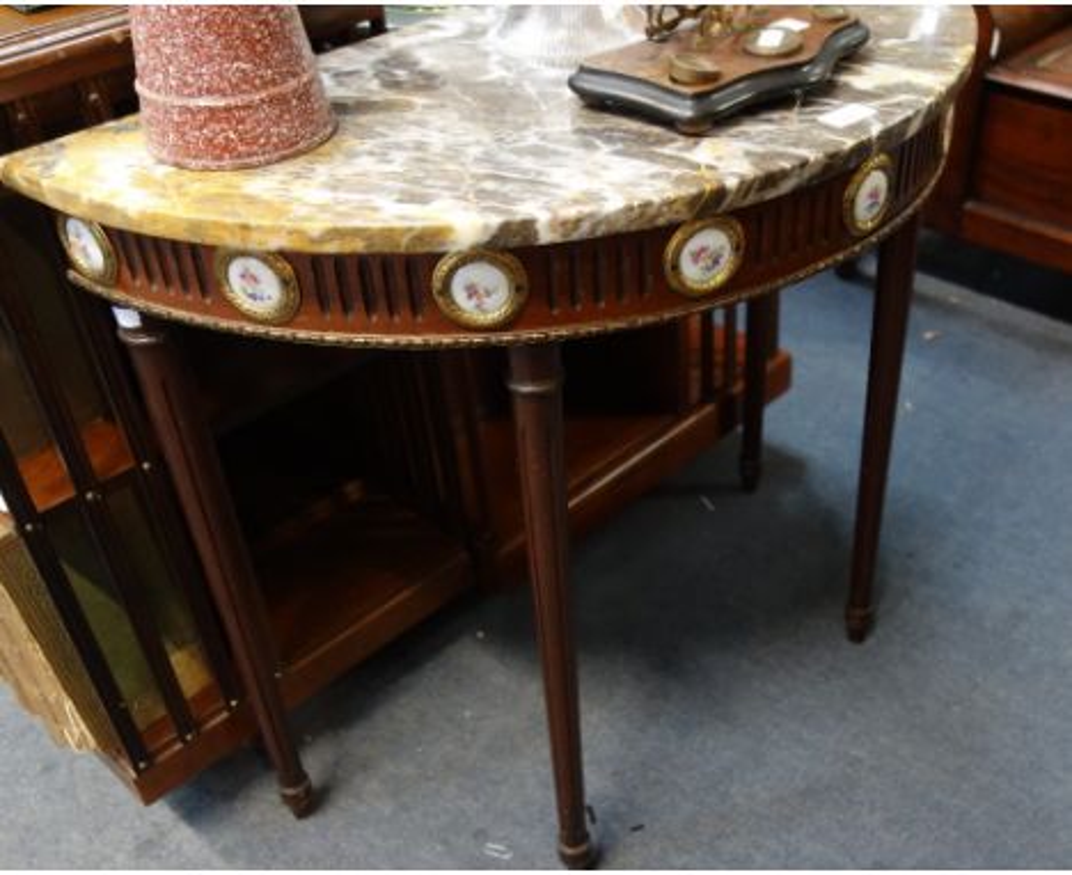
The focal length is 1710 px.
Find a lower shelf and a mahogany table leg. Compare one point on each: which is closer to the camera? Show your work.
Lower shelf: at (427, 564), depth ≈ 222.0 cm
Mahogany table leg: at (216, 541), depth ≈ 180.6 cm
Depths: 180.6 < 222.0
Closer to the camera: mahogany table leg
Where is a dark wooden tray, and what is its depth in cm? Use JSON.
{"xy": [724, 95], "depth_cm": 156.1}
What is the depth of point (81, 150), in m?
1.610
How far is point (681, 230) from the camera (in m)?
1.493
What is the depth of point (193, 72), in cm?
150.4
